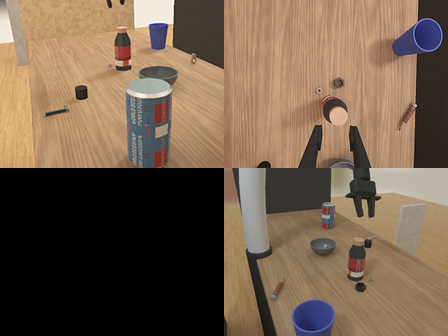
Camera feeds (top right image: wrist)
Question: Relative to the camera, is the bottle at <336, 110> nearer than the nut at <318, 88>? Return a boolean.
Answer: True

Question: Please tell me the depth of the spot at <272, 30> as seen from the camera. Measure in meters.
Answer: About 0.298 m.

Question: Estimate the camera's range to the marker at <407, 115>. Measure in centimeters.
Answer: About 34.0 cm.

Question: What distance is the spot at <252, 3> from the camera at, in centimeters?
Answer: About 29.1 cm.

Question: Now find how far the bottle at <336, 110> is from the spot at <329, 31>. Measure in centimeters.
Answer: About 22.6 cm.

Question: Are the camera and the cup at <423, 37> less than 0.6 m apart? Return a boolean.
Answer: True

